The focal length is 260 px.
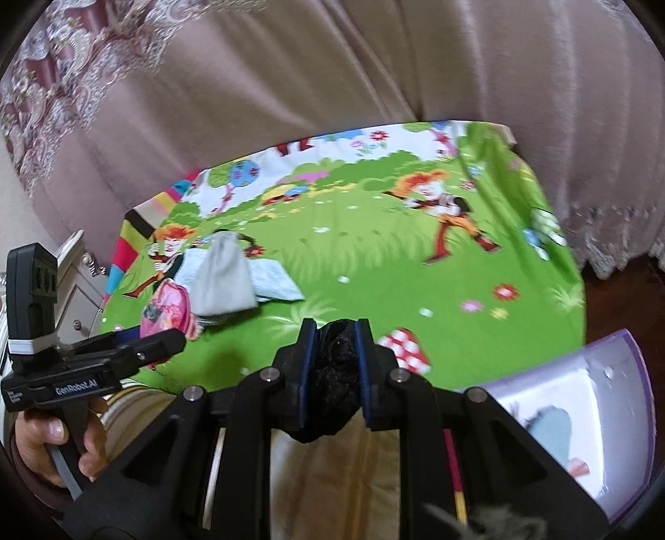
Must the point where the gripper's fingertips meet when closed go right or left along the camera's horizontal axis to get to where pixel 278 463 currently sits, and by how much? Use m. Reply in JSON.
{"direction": "left", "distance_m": 0.044}

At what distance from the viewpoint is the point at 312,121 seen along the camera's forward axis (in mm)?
596

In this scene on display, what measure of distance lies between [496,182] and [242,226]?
507 millimetres

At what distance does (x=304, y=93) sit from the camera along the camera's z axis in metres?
0.522

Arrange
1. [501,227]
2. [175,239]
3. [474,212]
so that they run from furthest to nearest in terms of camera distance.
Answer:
[175,239]
[474,212]
[501,227]

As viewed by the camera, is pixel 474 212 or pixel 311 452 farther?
pixel 474 212

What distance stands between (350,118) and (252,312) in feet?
1.735

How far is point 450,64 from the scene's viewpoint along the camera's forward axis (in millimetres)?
409

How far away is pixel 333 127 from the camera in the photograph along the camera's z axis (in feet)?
2.028

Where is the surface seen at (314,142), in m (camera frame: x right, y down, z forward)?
(-0.060, -0.313, 0.639)

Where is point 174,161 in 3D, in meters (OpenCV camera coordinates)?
(-0.508, -0.305, 0.645)

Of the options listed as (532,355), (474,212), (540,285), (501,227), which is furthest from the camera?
(474,212)

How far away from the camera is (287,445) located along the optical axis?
0.155 metres

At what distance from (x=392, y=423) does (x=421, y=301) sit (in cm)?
23.9

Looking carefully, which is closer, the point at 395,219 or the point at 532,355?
the point at 532,355

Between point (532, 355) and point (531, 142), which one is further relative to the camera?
point (531, 142)

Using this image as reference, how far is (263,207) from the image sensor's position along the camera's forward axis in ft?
1.840

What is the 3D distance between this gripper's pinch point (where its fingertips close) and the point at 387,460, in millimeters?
130

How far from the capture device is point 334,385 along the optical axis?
3.81 inches

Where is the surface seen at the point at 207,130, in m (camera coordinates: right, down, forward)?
(-0.355, -0.351, 0.574)

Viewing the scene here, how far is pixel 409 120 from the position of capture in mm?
592

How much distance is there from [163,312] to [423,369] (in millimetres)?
243

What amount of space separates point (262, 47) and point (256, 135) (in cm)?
25.3

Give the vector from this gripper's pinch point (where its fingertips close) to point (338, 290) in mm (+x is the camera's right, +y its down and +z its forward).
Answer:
(2, 5, 203)

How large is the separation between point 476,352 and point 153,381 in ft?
1.448

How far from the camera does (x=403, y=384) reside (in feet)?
0.237

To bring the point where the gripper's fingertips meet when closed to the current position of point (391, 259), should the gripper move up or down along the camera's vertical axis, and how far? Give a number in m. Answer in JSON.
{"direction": "up", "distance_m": 0.035}
